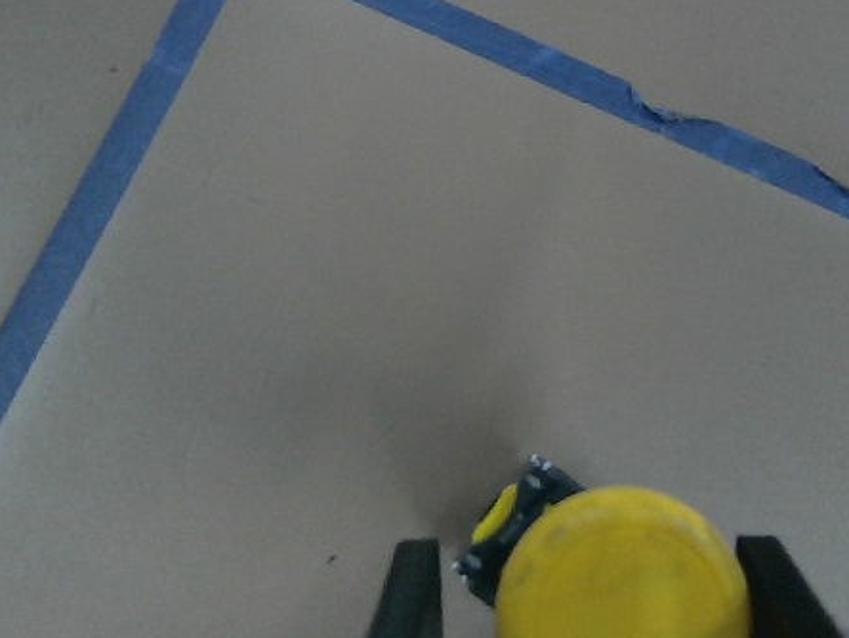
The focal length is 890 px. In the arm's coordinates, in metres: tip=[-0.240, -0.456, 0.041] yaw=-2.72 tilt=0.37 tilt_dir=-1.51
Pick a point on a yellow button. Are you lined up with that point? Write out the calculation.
Yellow button: pixel (622, 600)
Spot straight below the gripper: (586, 587)
Error right in the image ≈ 0.001 m
Error up in the image ≈ 0.000 m
Image right, in the arm's axes = (cos(yaw), sin(yaw)) = (cos(-2.72), sin(-2.72)) = (-0.912, -0.409)
Image up, in the arm's axes = (-sin(yaw), cos(yaw)) = (0.409, -0.912)
Move = error right * image right + error up * image up = 0.001 * (-0.912, -0.409) + 0.000 * (0.409, -0.912) = (-0.001, 0.000) m
New position = tip + move = (-0.240, -0.456) + (-0.001, 0.000) = (-0.241, -0.456) m
Length of the move = sqrt((-0.001)^2 + 0.000^2) = 0.001 m
Lined up (within 0.02 m)? 0.001 < 0.02, so yes
